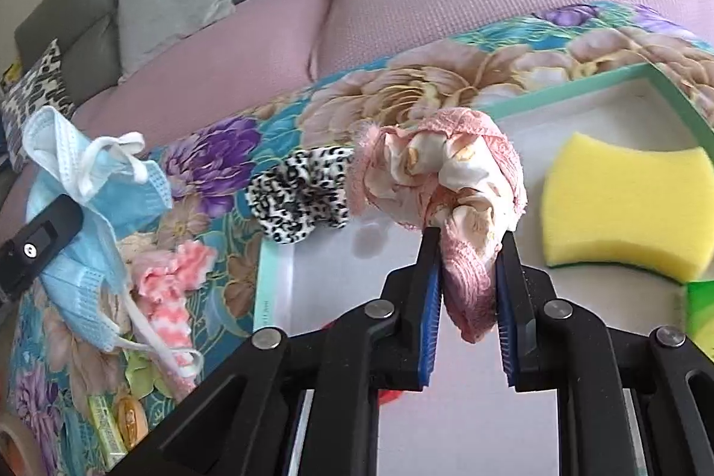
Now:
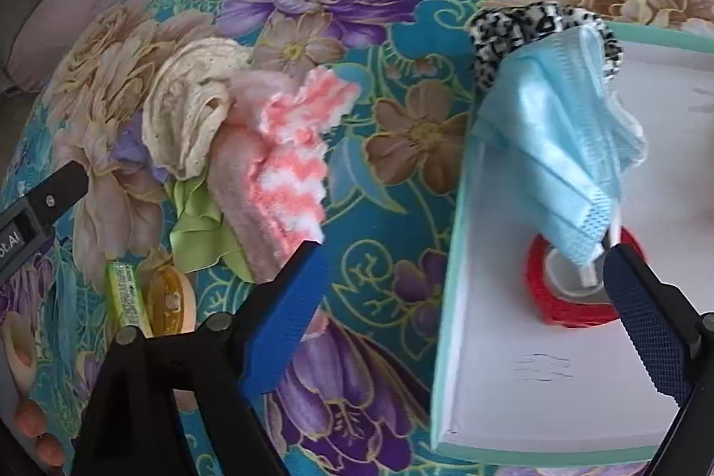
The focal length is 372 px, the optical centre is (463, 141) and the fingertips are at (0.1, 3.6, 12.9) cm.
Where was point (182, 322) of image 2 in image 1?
[137, 430]
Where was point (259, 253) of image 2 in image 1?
[168, 377]
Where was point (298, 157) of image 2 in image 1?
[169, 308]
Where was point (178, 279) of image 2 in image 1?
[132, 402]
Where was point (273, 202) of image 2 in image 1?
[160, 340]
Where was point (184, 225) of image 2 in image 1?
[131, 366]
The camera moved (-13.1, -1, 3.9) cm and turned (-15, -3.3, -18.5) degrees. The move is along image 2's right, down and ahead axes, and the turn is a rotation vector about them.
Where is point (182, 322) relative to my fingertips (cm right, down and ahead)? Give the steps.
In image 1: (137, 430)
Lens distortion: too large to triangulate
Depth ~ 13.9 cm
Right of the camera ~ -15.1 cm
Down from the camera ~ 9.8 cm
Offset = (right, down, depth) - fingertips = (-15.1, 9.8, 13.9) - (0.1, 3.6, 12.9) = (-15.2, 6.2, 1.0) cm
Between the fingers? no
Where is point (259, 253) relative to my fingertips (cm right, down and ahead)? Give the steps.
In image 1: (168, 377)
Lens distortion: too large to triangulate
Depth ~ 16.1 cm
Right of the camera ~ -10.3 cm
Down from the camera ~ 5.6 cm
Offset = (right, down, depth) - fingertips = (-10.3, 5.6, 16.1) - (0.1, 3.6, 12.9) = (-10.4, 2.0, 3.2) cm
Between the fingers? no
